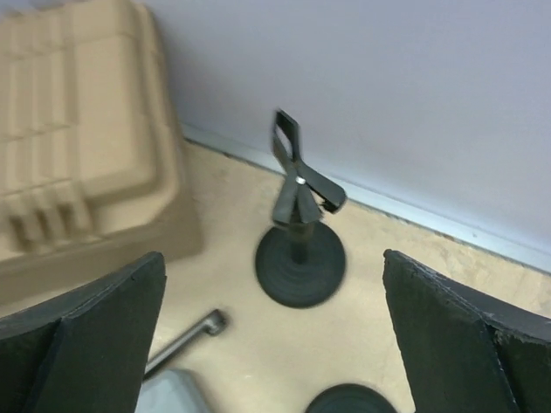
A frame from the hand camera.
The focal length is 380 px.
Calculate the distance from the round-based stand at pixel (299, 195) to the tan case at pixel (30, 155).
From the round-based stand at pixel (299, 195) to the tan case at pixel (30, 155) it is 7.9 inches.
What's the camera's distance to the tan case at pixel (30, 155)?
The tan case at pixel (30, 155) appears at a camera distance of 10.9 inches.
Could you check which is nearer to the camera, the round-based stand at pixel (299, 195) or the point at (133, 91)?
In the comparison between the round-based stand at pixel (299, 195) and the point at (133, 91), the closer to the camera is the round-based stand at pixel (299, 195).
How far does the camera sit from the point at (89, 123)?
From the viewpoint of this photo, the point at (89, 123) is 11.3 inches away.
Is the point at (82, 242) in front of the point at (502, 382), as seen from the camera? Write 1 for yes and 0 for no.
0
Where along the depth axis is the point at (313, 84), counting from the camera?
Relative to the camera, the point at (313, 84) sits at a depth of 14.4 inches.
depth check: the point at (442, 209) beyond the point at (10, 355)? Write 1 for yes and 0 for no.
1
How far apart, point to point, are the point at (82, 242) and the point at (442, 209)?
The estimated distance from the point at (442, 209) to the point at (82, 242) is 15.6 inches.
